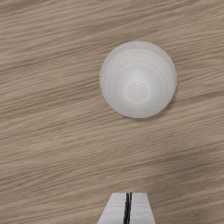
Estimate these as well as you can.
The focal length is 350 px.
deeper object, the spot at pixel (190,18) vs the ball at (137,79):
spot at pixel (190,18)
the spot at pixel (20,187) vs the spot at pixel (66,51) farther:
spot at pixel (20,187)
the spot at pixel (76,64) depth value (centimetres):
34.0
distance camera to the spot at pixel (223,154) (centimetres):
36.3
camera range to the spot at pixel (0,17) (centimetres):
33.0
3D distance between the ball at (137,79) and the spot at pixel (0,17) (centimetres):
14.6
